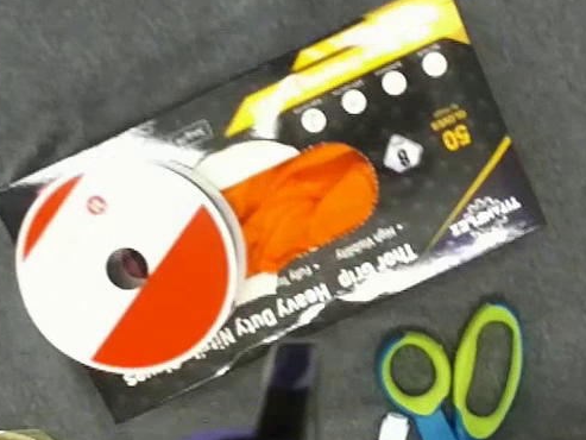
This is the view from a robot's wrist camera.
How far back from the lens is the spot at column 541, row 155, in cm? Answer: 48.4 cm, roughly.
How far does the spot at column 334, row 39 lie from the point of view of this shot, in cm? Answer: Its depth is about 42.5 cm.
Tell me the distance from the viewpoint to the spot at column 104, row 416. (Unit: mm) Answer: The depth is 516 mm.
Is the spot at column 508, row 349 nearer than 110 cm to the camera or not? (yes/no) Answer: yes
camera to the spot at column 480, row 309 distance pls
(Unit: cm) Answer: 48.7 cm.
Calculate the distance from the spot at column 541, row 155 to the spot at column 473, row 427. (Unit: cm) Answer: About 16.2 cm, straight-line.
